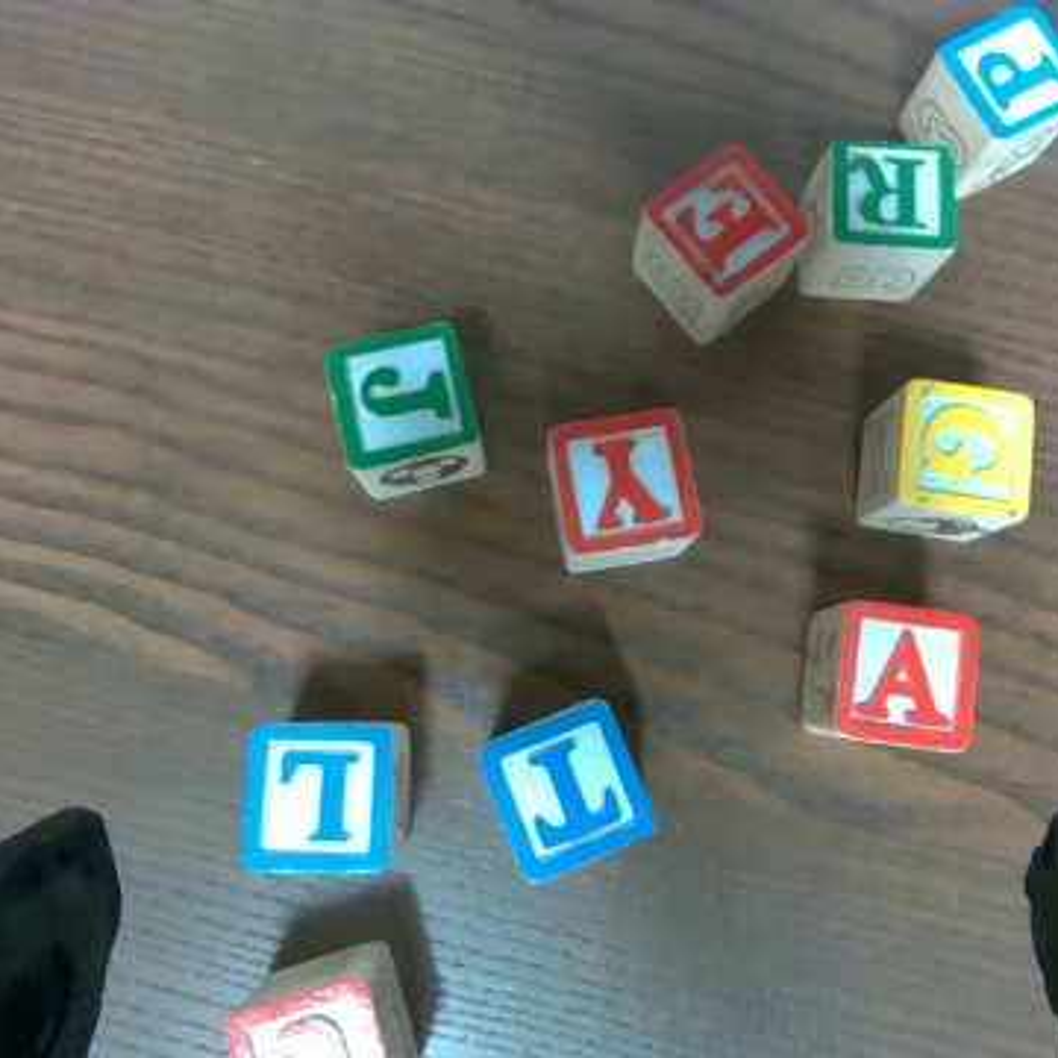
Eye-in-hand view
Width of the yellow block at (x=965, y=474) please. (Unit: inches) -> I'd say 1.2 inches.
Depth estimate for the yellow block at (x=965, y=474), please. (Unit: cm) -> 21.6 centimetres.
